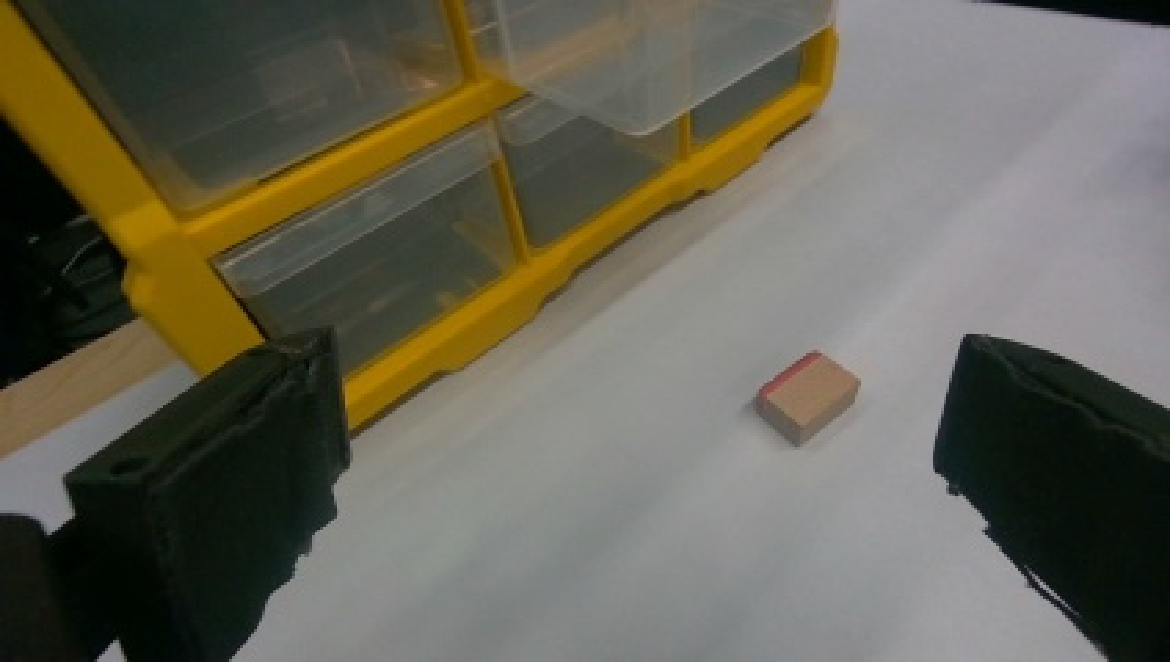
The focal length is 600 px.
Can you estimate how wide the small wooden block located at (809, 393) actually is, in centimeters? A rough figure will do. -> Looks like 3 cm.
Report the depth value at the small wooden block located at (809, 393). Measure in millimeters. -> It's 244 mm away.
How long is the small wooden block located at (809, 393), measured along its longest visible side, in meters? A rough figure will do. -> I'd put the small wooden block located at (809, 393) at 0.04 m.
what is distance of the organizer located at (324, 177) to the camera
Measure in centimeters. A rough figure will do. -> 21 cm, roughly.
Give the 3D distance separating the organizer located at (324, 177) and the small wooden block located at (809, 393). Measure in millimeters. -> It comes to 203 mm.
